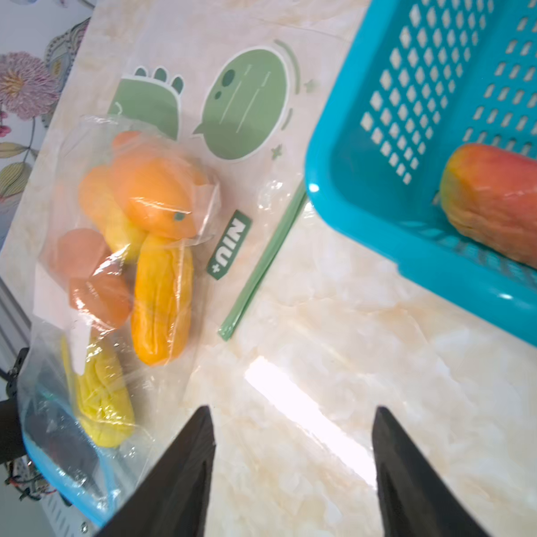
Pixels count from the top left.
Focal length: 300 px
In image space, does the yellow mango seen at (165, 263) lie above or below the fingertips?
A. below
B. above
B
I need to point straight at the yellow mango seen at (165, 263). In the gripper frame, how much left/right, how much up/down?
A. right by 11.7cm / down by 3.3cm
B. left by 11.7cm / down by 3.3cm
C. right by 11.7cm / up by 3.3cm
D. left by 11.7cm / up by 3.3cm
B
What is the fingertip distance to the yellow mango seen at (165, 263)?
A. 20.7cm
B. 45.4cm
A
